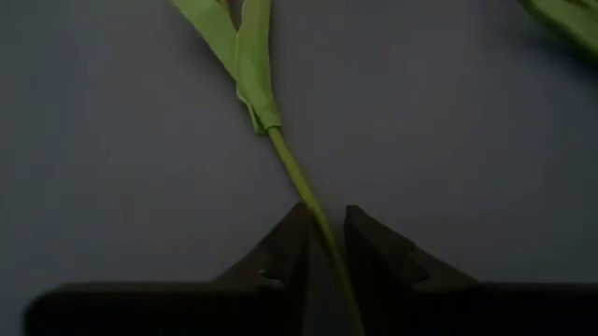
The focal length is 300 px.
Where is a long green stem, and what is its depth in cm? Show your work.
Location: (293, 171)
Edge pixels: (275, 127), (360, 315)
Span in pixels = √((360 − 275)² + (315 − 127)²) = 206 px
Actual span ≈ 6.3 cm
Depth = focal length × actual span ÷ span in pixels = 300 × 6.3 ÷ 206 = 9.2 cm
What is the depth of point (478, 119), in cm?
10.5
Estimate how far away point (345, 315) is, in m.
0.08
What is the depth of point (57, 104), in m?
0.11
